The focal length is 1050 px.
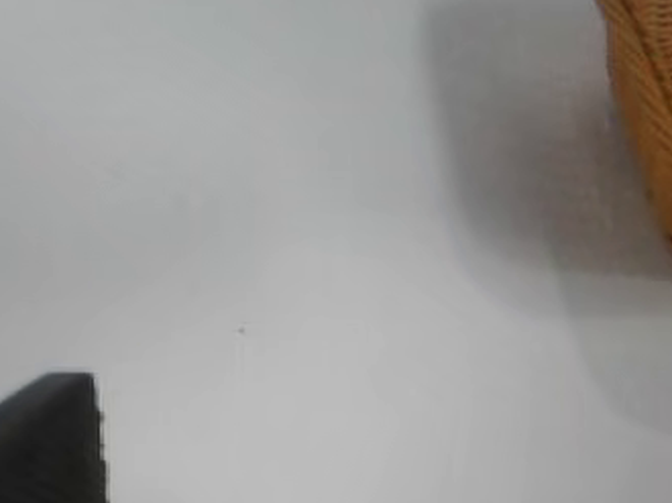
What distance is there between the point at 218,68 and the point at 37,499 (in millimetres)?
415

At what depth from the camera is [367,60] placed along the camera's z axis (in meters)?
0.514

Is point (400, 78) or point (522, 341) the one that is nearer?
point (522, 341)

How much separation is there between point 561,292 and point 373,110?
0.127 meters

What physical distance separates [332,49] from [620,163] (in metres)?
0.151

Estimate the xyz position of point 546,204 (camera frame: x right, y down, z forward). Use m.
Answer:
(0.094, -0.021, 0.463)

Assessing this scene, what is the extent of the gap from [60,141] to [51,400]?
0.378 metres

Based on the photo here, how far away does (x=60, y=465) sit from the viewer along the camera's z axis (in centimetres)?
11.4

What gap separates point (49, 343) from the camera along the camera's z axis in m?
0.414

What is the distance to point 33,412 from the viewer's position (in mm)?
109

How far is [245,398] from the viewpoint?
0.403 meters

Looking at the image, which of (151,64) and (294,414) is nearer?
(294,414)

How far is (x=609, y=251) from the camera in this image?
44.9cm

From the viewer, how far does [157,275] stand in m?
0.433

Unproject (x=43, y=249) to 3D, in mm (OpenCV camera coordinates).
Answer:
(-118, -1, 439)

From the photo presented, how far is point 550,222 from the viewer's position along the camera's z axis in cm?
45.7

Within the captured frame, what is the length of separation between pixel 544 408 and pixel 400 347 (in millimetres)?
61

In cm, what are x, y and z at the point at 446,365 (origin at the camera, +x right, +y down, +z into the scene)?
(4.4, 4.5, 41.4)

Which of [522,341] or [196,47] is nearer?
[522,341]

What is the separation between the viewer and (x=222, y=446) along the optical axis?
1.286ft

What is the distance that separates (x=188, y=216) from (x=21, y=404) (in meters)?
0.343
